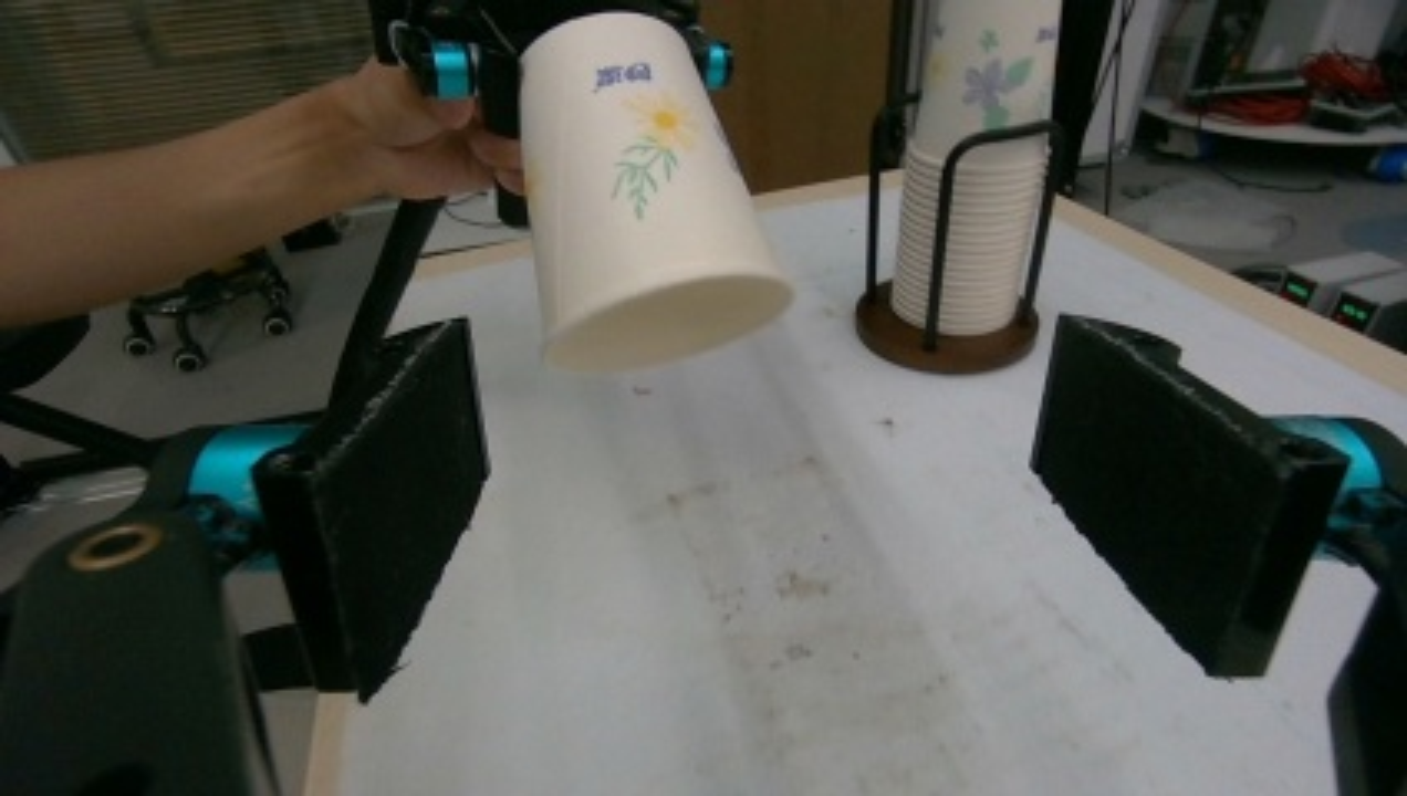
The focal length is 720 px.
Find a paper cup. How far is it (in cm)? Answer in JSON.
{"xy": [662, 283], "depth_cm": 16.1}
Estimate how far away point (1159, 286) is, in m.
0.459
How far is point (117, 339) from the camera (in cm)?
196.7
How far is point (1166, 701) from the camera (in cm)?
23.7
